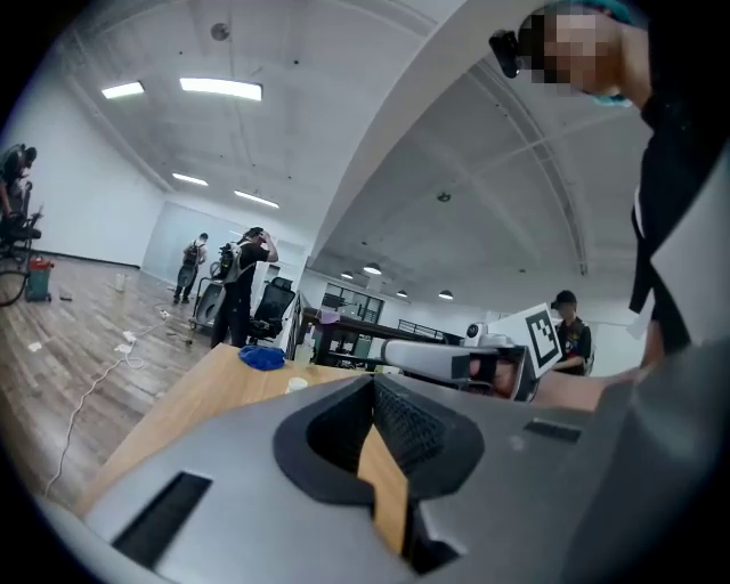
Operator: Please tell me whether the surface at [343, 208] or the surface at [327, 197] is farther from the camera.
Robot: surface at [327, 197]
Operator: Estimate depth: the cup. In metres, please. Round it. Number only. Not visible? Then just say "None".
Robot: 0.4
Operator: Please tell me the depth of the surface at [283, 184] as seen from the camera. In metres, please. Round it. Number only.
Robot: 4.0
